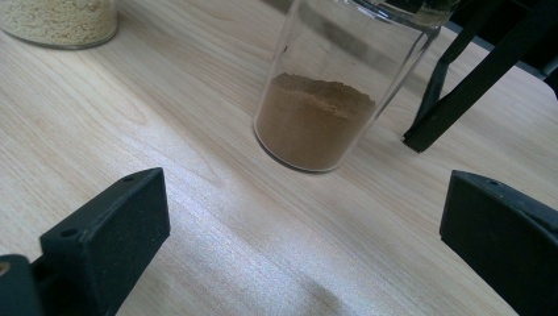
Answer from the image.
Q1. Find the distance between the spot at (x=431, y=225) and the camera. Measure in millimeters.
A1. approximately 154 mm

Q2. Depth reading at the spot at (x=491, y=48), in millimeters?
A2. approximately 1479 mm

Q3. The spot at (x=19, y=115) and the spot at (x=78, y=19): which of them is farther from the lens?
A3. the spot at (x=78, y=19)

Q4. How far is the spot at (x=419, y=161) from where the picture was taken, in millimeters?
A4. approximately 190 mm

Q5. Which has more distance from the camera: the spot at (x=195, y=195) or the spot at (x=236, y=48)?
A5. the spot at (x=236, y=48)

Q6. How far do you reckon the spot at (x=236, y=48) is from the spot at (x=19, y=115), in millimeters?
A6. approximately 135 mm

Q7. Straight-line distance, the spot at (x=78, y=19) to the spot at (x=195, y=195), in millimeters?
A7. approximately 115 mm

Q8. Find the distance between the spot at (x=419, y=161) and the spot at (x=491, y=48). Measure in millimeters.
A8. approximately 1740 mm

